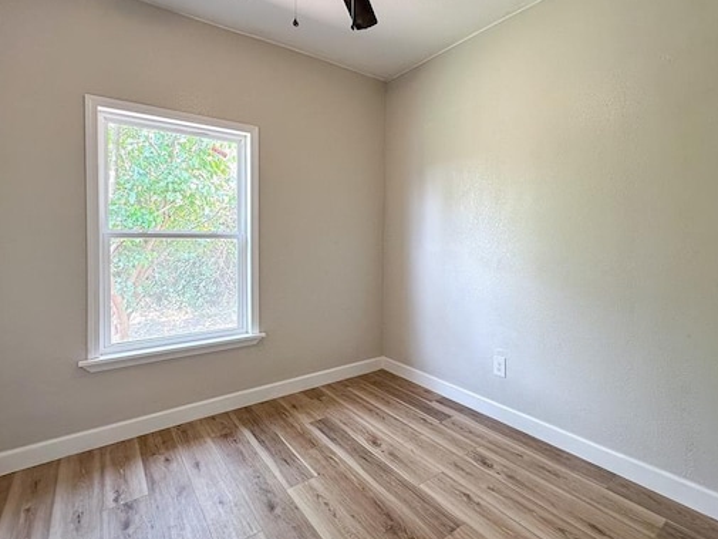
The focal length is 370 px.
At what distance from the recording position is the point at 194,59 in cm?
238

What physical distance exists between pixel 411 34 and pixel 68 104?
2056 millimetres

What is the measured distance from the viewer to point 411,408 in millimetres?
2565

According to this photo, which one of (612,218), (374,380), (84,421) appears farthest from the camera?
(374,380)

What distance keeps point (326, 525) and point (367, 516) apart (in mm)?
176

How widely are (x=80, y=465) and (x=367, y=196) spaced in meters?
2.51

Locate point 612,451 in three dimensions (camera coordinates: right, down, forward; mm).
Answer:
(1306, 933, 1811)

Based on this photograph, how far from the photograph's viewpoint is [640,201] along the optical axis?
166 centimetres

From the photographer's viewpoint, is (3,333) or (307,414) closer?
(3,333)

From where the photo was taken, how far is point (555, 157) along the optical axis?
1.99 m

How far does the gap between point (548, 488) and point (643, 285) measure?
108cm

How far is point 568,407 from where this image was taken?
1.99 m

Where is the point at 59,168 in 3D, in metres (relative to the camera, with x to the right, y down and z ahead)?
(-1.56, -0.53, 2.06)

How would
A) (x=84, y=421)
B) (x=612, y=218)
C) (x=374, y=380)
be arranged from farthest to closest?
(x=374, y=380) > (x=84, y=421) > (x=612, y=218)

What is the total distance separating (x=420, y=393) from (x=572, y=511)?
1.35 meters

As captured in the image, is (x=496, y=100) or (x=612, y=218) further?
(x=496, y=100)

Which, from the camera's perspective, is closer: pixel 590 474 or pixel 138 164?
pixel 590 474

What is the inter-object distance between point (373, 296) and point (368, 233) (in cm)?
56

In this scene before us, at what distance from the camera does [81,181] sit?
6.91 ft

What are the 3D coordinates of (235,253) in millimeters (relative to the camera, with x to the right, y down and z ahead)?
(-857, -114, 2671)

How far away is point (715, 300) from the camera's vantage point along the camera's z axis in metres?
1.45

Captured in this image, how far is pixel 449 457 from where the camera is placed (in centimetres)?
200

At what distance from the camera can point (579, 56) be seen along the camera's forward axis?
186 cm
